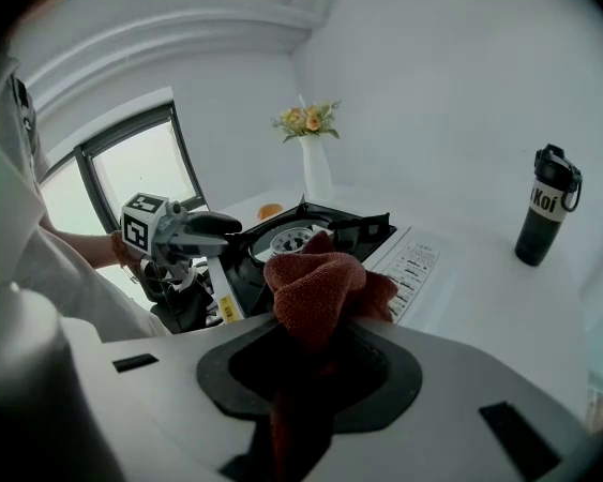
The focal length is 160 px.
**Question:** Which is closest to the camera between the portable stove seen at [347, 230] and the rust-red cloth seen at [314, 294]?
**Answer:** the rust-red cloth

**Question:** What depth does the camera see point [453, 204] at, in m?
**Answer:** 0.625 metres

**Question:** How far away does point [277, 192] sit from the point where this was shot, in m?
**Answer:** 0.838 metres

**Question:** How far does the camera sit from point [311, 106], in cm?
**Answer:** 36.5 centimetres

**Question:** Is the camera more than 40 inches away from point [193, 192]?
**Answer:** yes

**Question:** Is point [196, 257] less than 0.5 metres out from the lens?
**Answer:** yes

